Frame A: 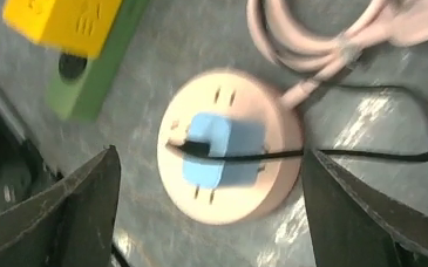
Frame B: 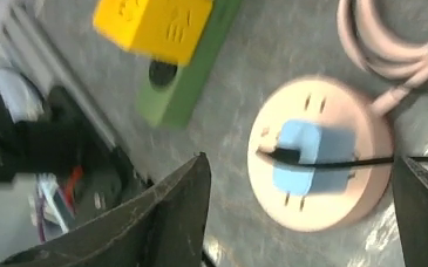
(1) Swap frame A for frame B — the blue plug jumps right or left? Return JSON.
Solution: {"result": "right"}
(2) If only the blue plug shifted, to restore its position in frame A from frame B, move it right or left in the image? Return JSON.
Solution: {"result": "left"}
